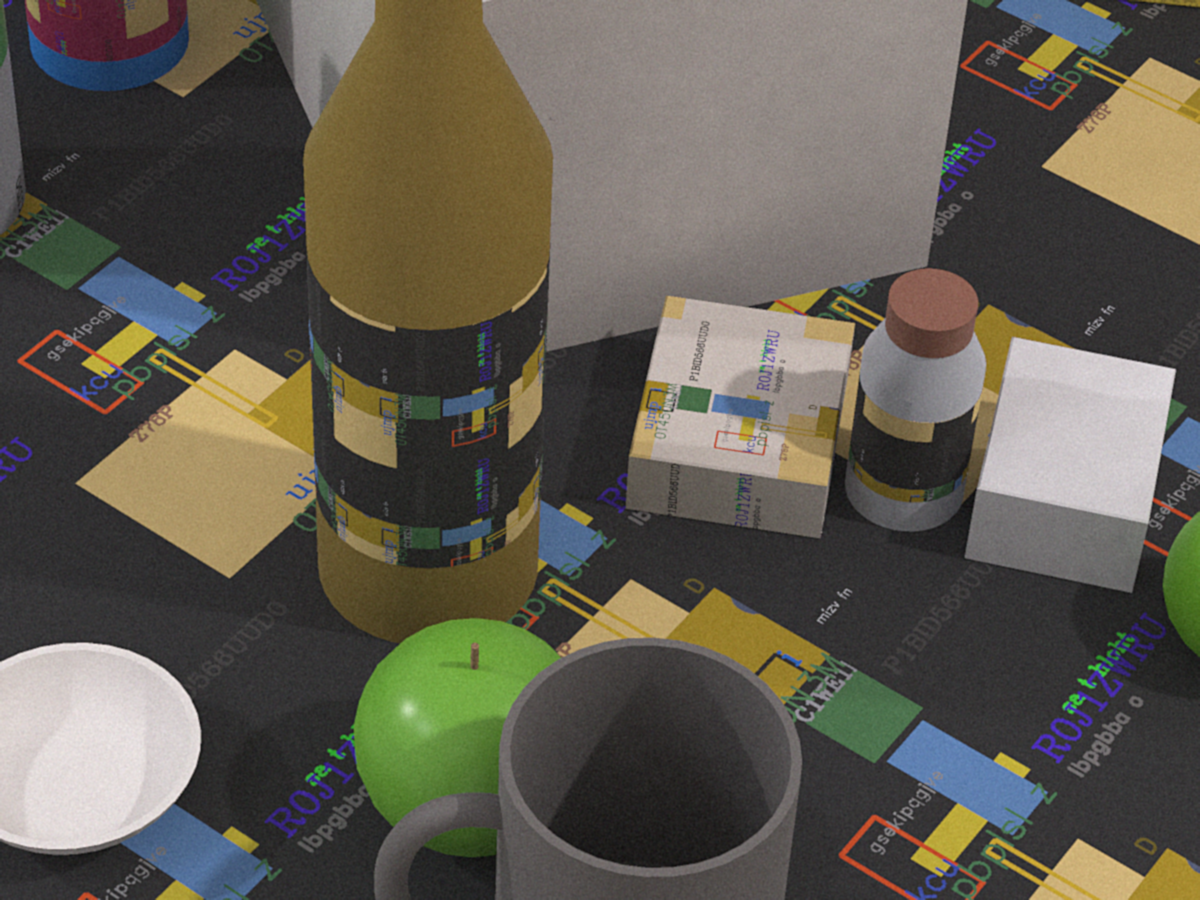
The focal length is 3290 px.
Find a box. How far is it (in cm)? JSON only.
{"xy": [740, 417], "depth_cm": 115.1}
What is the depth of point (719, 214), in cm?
119.0
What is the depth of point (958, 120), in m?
1.31
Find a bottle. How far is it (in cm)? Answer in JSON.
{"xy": [917, 404], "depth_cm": 111.0}
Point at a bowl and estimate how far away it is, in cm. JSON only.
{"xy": [89, 746], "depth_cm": 107.1}
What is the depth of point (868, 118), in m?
1.18
